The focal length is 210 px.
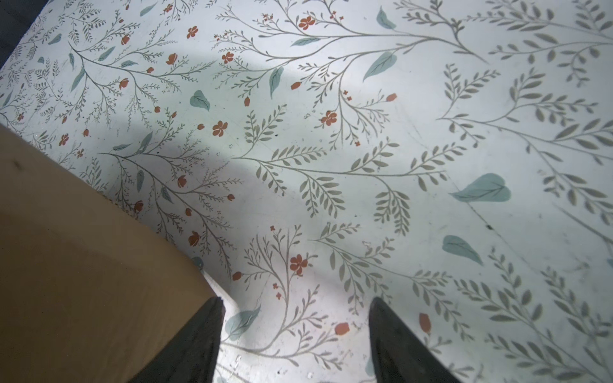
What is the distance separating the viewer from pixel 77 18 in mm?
354

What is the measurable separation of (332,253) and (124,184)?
0.741 ft

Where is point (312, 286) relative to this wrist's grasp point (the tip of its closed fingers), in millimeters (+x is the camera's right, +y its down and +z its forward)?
(14, 17, 59)

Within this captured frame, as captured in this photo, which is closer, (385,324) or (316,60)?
(385,324)

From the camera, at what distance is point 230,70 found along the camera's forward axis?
230mm

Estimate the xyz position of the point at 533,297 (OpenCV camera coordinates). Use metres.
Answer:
(0.133, 0.058, 0.120)

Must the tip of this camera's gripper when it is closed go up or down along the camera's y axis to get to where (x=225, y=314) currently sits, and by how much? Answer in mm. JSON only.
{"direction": "down", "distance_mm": 42}

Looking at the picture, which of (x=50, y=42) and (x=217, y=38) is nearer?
(x=217, y=38)

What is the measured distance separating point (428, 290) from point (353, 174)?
0.280 feet

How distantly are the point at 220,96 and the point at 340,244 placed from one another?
0.592ft

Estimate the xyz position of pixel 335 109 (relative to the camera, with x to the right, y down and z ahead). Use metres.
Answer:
(0.035, -0.062, 0.184)

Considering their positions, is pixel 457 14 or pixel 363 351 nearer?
pixel 363 351

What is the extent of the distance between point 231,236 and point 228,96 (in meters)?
0.133

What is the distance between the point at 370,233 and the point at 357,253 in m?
0.016

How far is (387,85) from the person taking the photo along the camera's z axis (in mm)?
176

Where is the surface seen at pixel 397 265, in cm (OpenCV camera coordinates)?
(6.8, 4.9, 14.2)

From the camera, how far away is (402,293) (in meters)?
0.138

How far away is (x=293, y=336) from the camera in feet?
0.488

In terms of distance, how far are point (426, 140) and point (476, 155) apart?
32 mm

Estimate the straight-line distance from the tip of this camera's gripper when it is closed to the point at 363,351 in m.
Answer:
0.077

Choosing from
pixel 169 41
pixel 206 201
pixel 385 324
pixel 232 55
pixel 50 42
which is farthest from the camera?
pixel 50 42

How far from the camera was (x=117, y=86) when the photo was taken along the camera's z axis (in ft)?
0.910

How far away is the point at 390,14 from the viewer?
0.192 m

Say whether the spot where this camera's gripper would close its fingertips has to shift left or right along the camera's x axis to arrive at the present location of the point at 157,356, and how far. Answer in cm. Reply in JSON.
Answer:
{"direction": "left", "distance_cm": 3.9}

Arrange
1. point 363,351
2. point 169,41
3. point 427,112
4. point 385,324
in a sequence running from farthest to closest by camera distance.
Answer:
1. point 169,41
2. point 427,112
3. point 363,351
4. point 385,324

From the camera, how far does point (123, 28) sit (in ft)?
1.013

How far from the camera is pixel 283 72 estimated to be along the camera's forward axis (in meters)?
0.209
